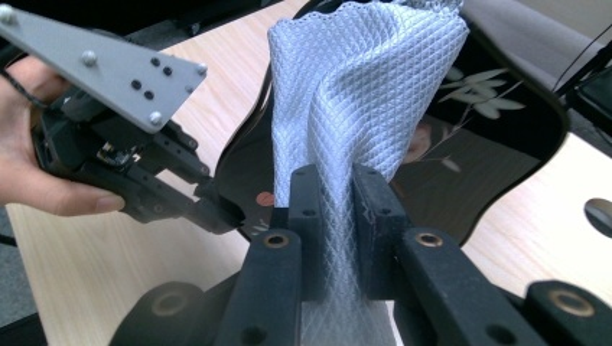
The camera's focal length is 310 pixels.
How far into the scene is the grey cloth near [361, 92], counting from the camera?
Answer:
99 millimetres
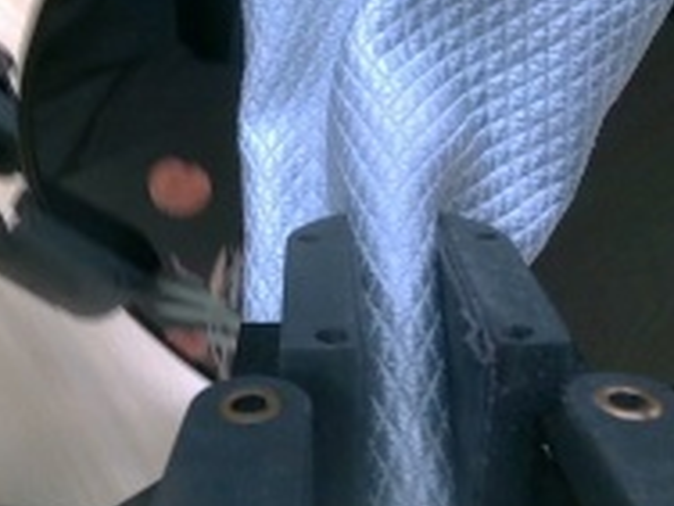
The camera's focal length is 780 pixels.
How far into the scene is the spot at [116, 217], counting from the camera?
Answer:
198 millimetres
